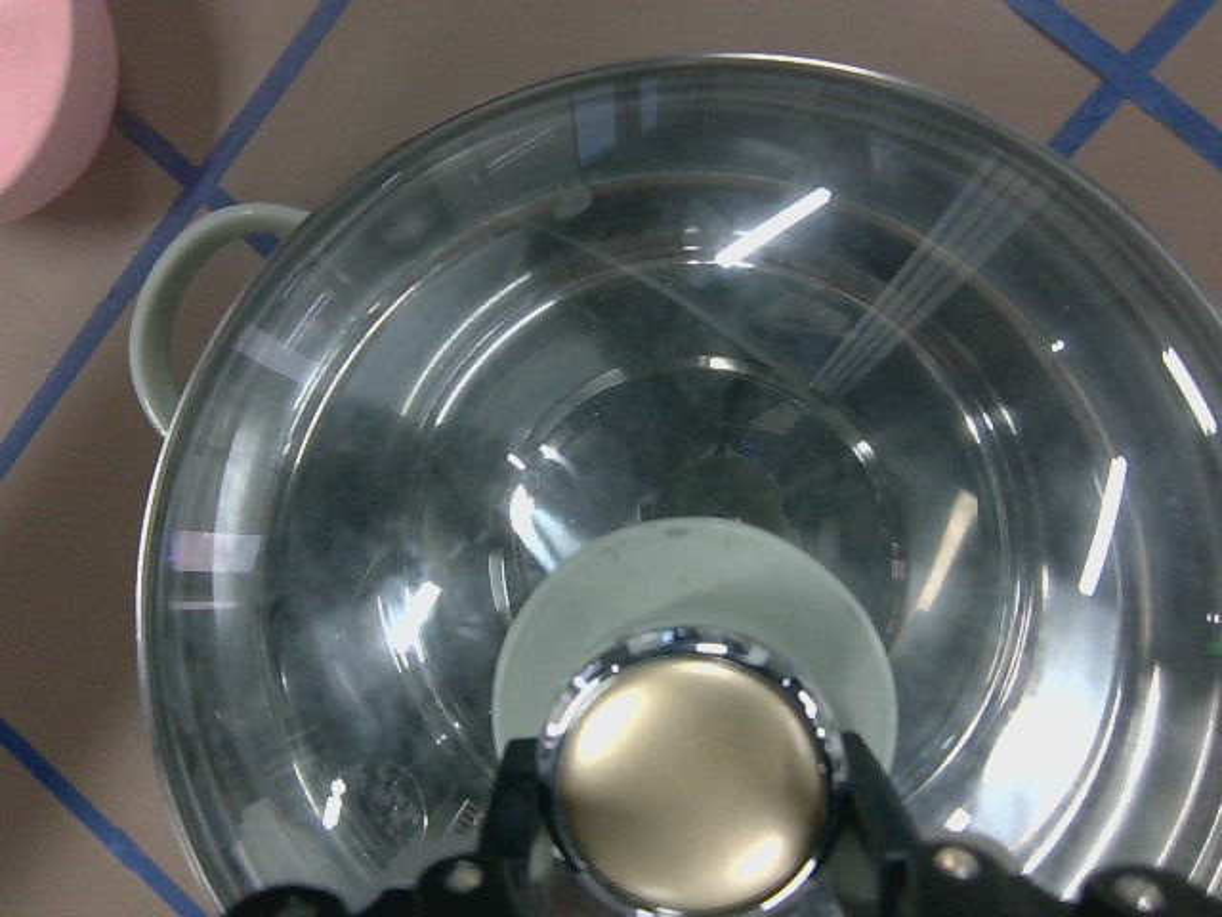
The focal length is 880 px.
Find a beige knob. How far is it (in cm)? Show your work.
Position in the image: (690, 774)
Endpoints: (556, 785), (825, 785)
Size in pixels = 825 − 556 = 269 px
True size ≈ 4.2 cm
Depth = focal length × true size ÷ size in pixels = 880 × 4.2 ÷ 269 = 13.7 cm
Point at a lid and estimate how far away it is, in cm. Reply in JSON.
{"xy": [787, 297], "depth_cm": 24.5}
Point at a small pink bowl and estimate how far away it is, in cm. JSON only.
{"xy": [65, 86], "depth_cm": 28.9}
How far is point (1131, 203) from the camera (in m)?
0.30
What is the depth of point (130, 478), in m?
0.36
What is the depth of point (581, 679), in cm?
14.4
